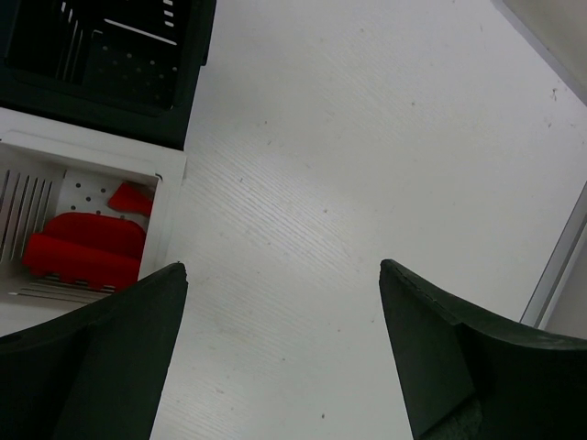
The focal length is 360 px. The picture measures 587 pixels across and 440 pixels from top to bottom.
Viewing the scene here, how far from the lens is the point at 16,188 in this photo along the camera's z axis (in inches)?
7.73

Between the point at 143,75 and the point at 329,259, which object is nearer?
the point at 143,75

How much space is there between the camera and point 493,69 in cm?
42.4

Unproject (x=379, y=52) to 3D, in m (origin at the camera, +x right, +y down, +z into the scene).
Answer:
(0.088, -0.178, 0.377)

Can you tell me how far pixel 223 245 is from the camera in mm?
327

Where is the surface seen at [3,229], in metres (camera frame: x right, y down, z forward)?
(-0.155, 0.004, 0.190)

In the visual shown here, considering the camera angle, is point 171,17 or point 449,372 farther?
point 171,17

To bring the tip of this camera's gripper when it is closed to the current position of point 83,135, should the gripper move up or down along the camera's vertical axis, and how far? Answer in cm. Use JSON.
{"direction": "up", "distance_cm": 6.3}

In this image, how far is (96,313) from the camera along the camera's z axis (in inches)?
3.63

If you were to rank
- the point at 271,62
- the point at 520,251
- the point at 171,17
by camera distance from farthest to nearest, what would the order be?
the point at 520,251 > the point at 271,62 > the point at 171,17

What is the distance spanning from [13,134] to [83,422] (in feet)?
0.500

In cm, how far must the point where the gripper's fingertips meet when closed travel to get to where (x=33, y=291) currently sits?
14.5

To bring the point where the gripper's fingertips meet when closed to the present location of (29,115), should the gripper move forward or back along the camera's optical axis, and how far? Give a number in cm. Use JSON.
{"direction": "forward", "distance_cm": 2.3}

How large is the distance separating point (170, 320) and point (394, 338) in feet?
0.262

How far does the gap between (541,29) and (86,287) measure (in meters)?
0.568

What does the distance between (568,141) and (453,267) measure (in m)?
0.240

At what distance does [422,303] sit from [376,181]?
0.289 meters

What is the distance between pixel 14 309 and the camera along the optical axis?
169 mm

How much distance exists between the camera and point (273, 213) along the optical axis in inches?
13.45

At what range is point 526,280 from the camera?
0.438m

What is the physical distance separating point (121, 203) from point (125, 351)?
19.4cm

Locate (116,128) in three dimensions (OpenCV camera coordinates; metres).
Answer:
(-0.091, -0.048, 0.183)

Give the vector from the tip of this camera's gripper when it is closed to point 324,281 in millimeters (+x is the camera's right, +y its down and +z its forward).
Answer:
(34, 39, 208)

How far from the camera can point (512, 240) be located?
0.432 metres

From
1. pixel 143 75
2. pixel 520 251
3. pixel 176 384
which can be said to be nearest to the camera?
pixel 143 75

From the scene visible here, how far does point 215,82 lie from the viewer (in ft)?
1.066

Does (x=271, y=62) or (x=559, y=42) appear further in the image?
(x=559, y=42)
